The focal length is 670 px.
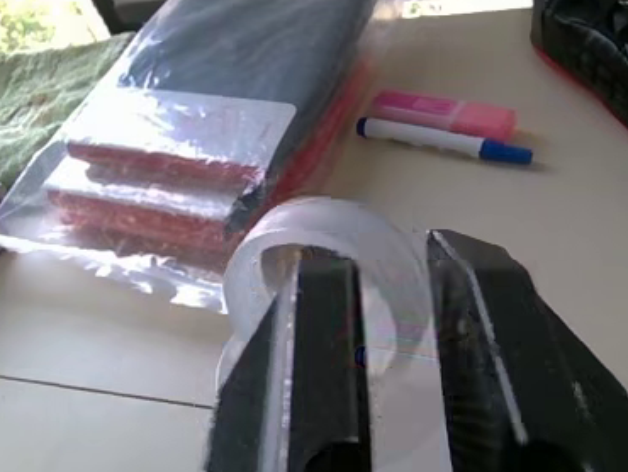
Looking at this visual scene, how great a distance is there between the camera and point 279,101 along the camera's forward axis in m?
0.42

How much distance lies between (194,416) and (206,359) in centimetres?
3.4

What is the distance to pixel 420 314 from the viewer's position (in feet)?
0.32

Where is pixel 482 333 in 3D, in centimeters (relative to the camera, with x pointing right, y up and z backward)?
(1.8, -1.0, -7.1)

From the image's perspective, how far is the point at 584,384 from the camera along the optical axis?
65mm

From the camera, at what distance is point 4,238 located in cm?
44.3

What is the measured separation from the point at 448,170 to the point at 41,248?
0.864 feet

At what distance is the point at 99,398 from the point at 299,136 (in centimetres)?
18.7

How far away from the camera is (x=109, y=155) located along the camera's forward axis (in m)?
0.42

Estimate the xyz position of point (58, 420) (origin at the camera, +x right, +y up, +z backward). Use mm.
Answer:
(-137, -99, -364)

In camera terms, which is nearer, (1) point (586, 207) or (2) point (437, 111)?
(1) point (586, 207)

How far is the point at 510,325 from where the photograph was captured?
0.07 meters

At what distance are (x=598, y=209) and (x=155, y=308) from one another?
0.854 feet

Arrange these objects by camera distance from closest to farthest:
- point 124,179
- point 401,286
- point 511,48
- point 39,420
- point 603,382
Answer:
point 603,382
point 401,286
point 39,420
point 124,179
point 511,48

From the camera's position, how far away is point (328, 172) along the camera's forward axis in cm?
44.4

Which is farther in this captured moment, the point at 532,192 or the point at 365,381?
the point at 532,192

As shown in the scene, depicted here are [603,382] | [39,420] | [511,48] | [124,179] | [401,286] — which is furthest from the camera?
[511,48]

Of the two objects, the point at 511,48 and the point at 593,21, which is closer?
the point at 593,21

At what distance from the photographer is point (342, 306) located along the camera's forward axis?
0.244ft

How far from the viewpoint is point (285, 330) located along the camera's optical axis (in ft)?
0.24

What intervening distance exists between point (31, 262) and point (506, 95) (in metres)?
0.34

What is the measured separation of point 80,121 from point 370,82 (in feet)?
0.67

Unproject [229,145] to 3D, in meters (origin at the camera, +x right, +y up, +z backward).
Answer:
(-0.049, 0.053, -0.400)
